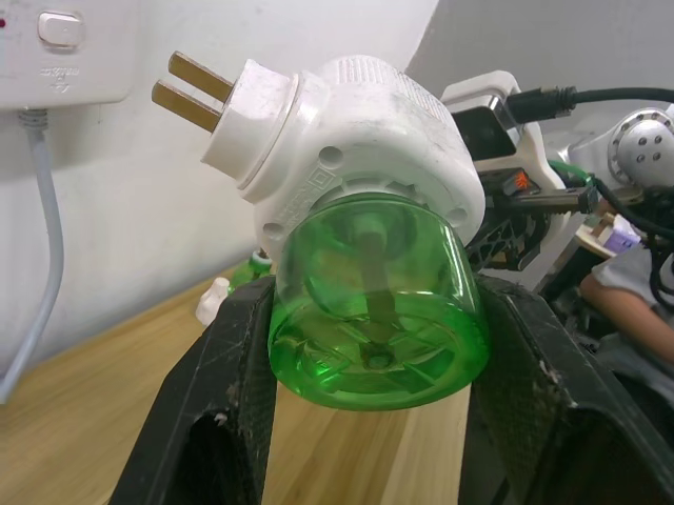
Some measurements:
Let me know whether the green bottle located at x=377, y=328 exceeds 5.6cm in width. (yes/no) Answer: no
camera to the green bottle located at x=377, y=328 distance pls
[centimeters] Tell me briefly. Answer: The distance between the lens and the green bottle located at x=377, y=328 is 7.6cm.
